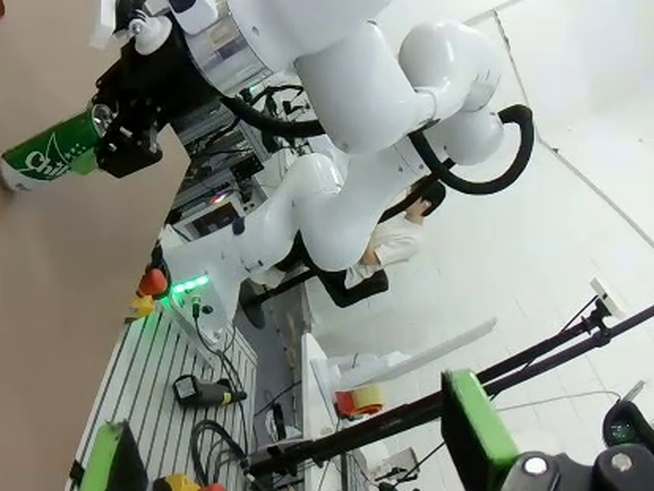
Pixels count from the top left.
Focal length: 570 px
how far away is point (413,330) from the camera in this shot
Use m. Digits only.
3.652
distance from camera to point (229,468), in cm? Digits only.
100.4
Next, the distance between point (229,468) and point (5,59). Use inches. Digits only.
31.3
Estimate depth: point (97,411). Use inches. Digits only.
29.0
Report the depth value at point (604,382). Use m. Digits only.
2.626
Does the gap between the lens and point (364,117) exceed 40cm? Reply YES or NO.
YES
